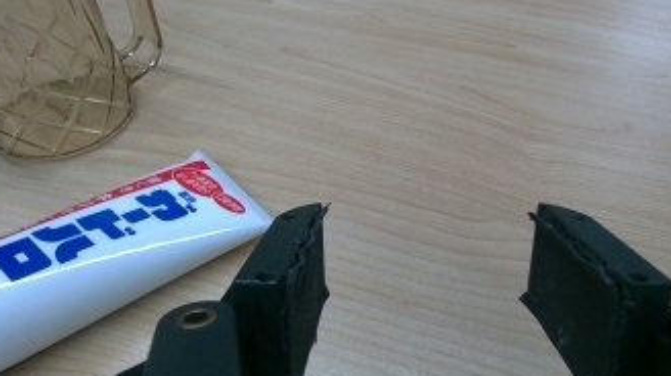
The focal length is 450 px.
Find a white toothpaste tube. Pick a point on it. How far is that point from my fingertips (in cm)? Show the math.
Where the fingertips would meet: at (425, 234), depth: about 11.2 cm
White toothpaste tube: at (58, 274), depth: about 14.5 cm
Forward = object depth - fingertip depth = 14.5 - 11.2 = 3.3 cm
Right of the fingertips: about -11.8 cm
Down from the fingertips: about 1.5 cm
Distance = sqrt(forward^2 + right^2 + down^2) = sqrt(3.3^2 + (-11.8)^2 + 1.5^2) = 12.3 cm
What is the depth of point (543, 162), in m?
0.227
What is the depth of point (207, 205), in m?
0.179
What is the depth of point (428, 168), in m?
0.221
